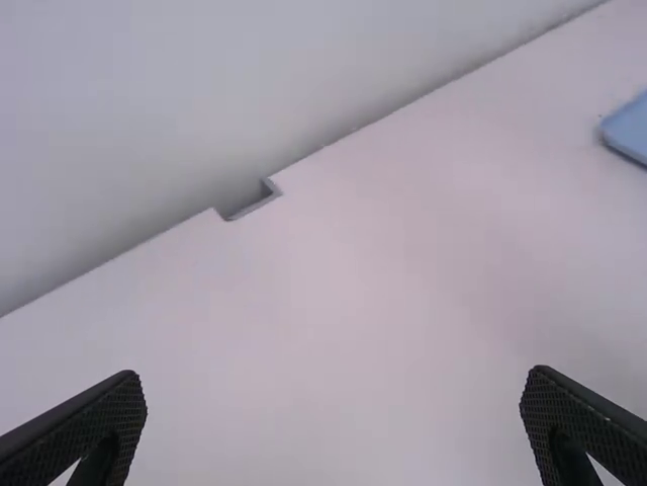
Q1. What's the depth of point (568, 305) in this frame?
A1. ~32.2 centimetres.

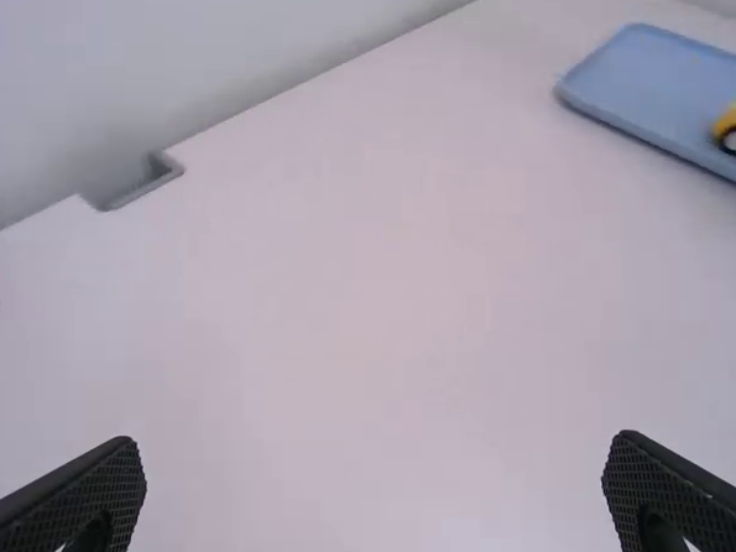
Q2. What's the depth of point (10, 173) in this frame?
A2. ~30.5 centimetres.

